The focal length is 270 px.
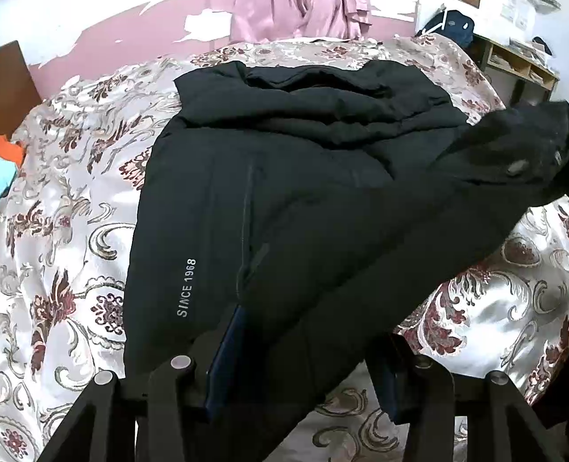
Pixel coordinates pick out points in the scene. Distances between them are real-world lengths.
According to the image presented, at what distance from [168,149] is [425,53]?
1.29 meters

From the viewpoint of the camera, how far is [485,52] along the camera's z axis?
0.90 meters

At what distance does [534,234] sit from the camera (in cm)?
27.3

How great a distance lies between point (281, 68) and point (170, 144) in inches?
10.88

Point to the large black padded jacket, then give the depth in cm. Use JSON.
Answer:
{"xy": [287, 180], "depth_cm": 27.0}

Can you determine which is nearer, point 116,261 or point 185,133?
point 116,261

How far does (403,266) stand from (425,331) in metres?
0.17

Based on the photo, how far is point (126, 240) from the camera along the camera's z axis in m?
0.23

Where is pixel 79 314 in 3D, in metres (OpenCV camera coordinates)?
(-0.189, 0.073, 0.189)

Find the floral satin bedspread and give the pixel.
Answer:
[61,251]

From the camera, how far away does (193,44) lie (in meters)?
1.01

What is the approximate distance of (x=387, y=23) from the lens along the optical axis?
1.08 metres

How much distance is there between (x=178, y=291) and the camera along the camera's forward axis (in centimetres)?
18.5

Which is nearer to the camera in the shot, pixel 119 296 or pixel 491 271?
pixel 119 296

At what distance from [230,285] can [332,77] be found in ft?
1.28

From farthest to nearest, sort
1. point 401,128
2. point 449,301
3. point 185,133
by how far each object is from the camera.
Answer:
point 401,128 → point 185,133 → point 449,301

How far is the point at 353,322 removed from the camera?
0.299ft

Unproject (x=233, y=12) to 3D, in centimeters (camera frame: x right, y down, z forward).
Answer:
(-24.9, -99.8, 93.8)

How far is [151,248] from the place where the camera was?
8.07 inches
